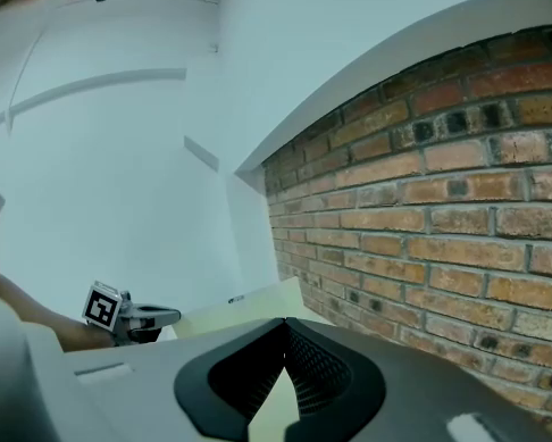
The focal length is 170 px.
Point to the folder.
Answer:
(254, 305)

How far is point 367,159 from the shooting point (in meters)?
0.379

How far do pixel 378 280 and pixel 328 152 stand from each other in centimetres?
39.0

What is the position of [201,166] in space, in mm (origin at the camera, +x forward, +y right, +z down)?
(883, -401, -297)

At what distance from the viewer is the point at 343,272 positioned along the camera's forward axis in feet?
1.627

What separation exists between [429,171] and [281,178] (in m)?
0.573

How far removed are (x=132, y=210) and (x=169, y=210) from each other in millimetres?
198

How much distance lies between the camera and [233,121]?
0.663 meters

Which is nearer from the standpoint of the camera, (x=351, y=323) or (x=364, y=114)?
(x=364, y=114)

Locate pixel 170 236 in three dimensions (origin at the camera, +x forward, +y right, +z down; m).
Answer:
(0.810, -0.540, 0.073)

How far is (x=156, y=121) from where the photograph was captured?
0.786 m

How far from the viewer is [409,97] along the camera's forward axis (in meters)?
0.254

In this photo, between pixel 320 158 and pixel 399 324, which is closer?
pixel 399 324

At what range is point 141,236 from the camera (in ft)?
2.472

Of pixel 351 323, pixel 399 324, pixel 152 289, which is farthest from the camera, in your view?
pixel 152 289

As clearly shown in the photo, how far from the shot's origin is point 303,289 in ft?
2.339

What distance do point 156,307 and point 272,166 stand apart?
2.335 ft

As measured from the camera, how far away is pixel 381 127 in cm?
33.0
